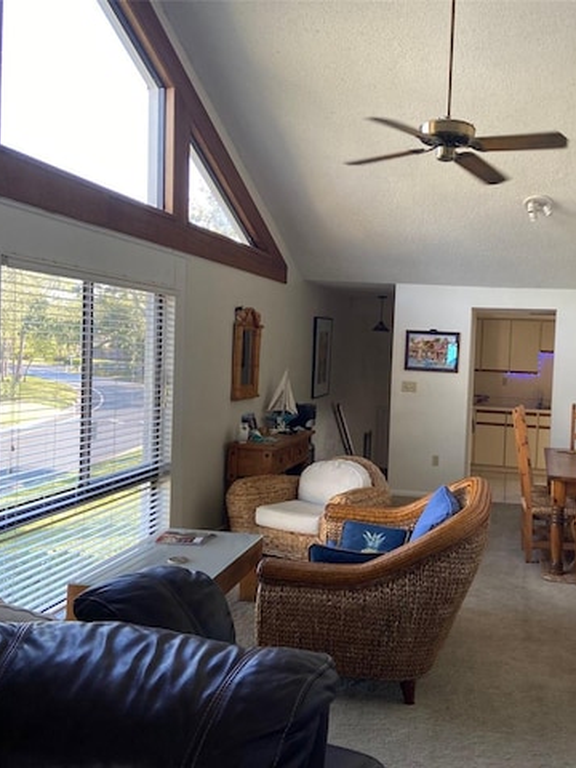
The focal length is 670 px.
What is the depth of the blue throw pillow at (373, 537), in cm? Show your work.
Edge pixels: (340, 533), (405, 543)
Physical size: about 34.0 cm
Size in the image = sqrt((405 - 340)^2 + (543 - 533)^2) = 66 px
Depth = focal length * physical size / size in the image = 670 * 34.0 / 66 = 345.2 cm
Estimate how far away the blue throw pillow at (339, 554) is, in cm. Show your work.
Edge pixels: (308, 549), (380, 556)
Physical size: about 31.8 cm
Size in the image = sqrt((380 - 308)^2 + (556 - 549)^2) = 72 px
Depth = focal length * physical size / size in the image = 670 * 31.8 / 72 = 295.9 cm
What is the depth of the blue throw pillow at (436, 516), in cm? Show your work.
Edge pixels: (408, 540), (459, 504)
Physical size: about 29.2 cm
Size in the image = sqrt((459 - 408)^2 + (540 - 504)^2) = 62 px
Depth = focal length * physical size / size in the image = 670 * 29.2 / 62 = 315.5 cm
